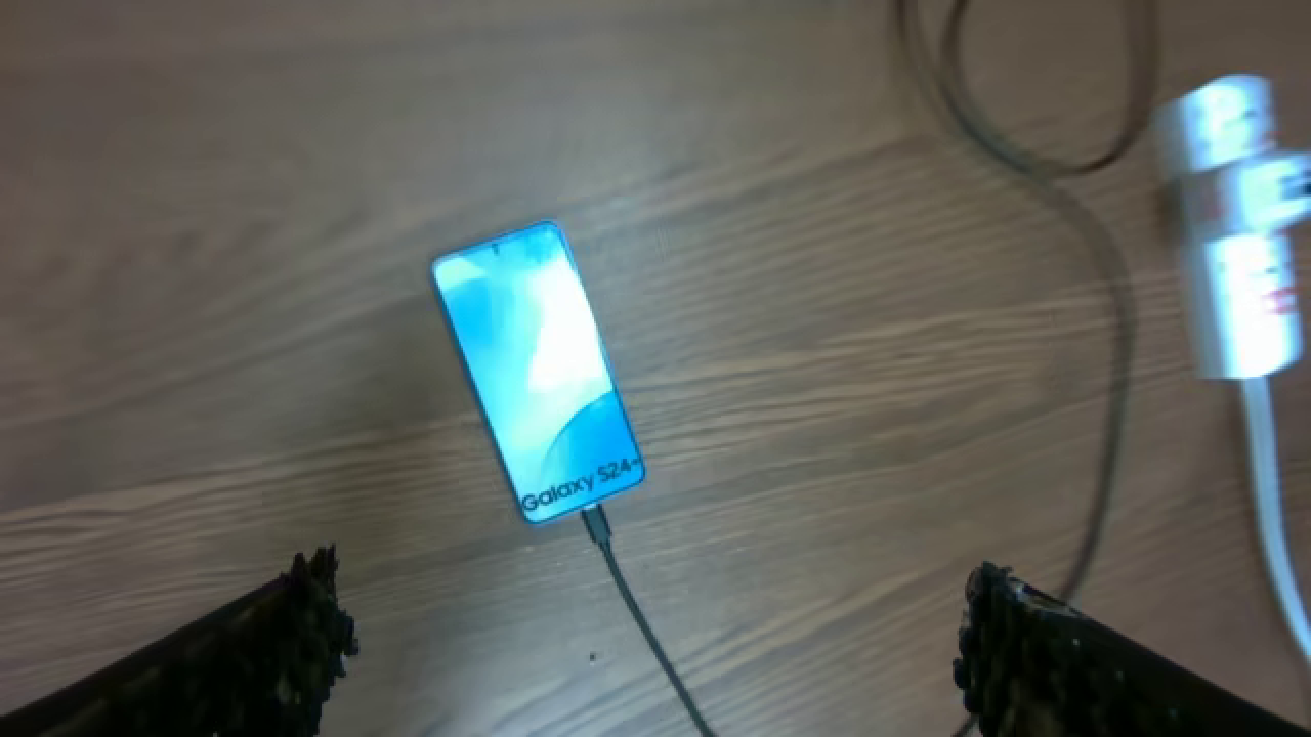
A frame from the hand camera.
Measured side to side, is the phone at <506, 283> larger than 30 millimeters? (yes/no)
yes

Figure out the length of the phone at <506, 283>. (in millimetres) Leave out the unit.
158

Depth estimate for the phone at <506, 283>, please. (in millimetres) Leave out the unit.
369

